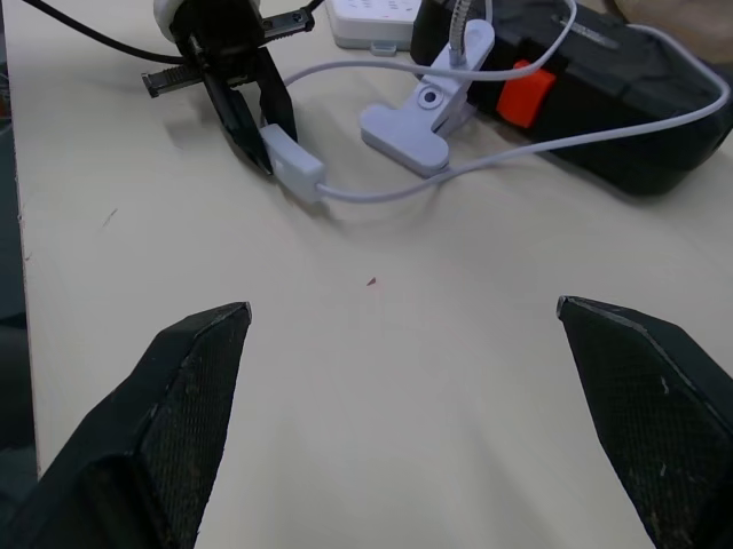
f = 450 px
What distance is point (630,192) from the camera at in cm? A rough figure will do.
33 centimetres
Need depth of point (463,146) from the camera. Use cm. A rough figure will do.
34 centimetres
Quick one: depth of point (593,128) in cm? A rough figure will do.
31 centimetres
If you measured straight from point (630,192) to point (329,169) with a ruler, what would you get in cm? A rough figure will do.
22 centimetres
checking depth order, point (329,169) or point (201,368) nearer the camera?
point (201,368)
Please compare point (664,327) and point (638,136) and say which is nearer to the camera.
point (664,327)
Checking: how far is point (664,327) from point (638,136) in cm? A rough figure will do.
28 centimetres
